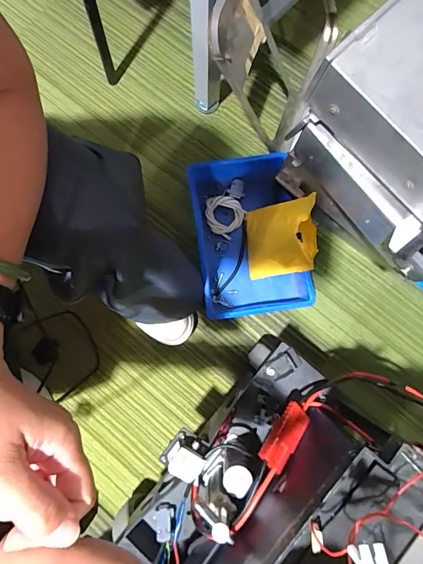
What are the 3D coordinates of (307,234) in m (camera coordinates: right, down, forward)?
(0.172, -0.089, 0.625)

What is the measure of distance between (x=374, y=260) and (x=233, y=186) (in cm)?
33.6

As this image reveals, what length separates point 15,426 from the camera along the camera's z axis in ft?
0.634

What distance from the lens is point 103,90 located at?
79.1 cm

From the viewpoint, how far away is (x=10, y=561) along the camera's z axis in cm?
21.6

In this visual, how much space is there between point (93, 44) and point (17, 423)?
2.990 ft

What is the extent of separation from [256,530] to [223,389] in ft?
0.904

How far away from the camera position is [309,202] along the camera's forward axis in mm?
591

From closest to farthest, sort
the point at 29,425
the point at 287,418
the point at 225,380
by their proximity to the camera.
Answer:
the point at 29,425, the point at 287,418, the point at 225,380

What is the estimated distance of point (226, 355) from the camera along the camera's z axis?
73.4cm

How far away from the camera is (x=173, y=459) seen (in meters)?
0.521

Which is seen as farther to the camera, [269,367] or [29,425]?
[269,367]

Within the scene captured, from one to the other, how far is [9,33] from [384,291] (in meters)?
0.742

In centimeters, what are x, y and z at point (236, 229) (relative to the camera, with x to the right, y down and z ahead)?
(5.3, -11.3, 73.5)

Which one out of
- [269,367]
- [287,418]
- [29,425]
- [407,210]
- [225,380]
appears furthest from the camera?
[225,380]

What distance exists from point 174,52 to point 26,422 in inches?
34.32

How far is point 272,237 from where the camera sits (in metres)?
0.670

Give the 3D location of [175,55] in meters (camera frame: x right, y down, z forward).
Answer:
(-0.085, -0.549, 0.799)

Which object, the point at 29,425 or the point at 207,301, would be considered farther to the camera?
the point at 207,301

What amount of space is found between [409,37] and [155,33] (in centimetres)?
68.6

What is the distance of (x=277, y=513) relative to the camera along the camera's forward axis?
47.9 centimetres

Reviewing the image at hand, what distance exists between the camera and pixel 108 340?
0.739 m

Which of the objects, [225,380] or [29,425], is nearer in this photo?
[29,425]
